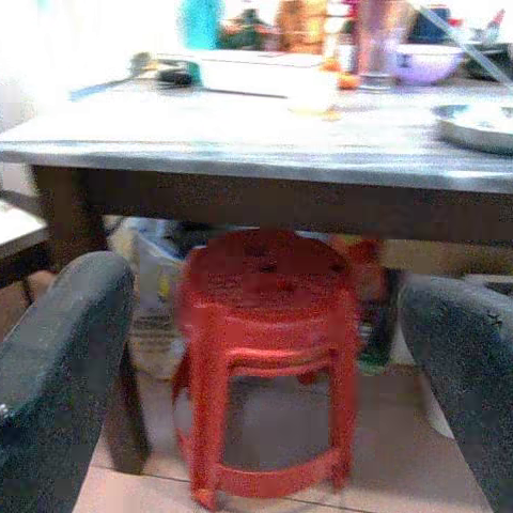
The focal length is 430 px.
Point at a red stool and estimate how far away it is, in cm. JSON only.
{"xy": [266, 322], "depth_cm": 64.6}
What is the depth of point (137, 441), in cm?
88.6
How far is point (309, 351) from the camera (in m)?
0.68
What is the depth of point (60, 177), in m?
0.52
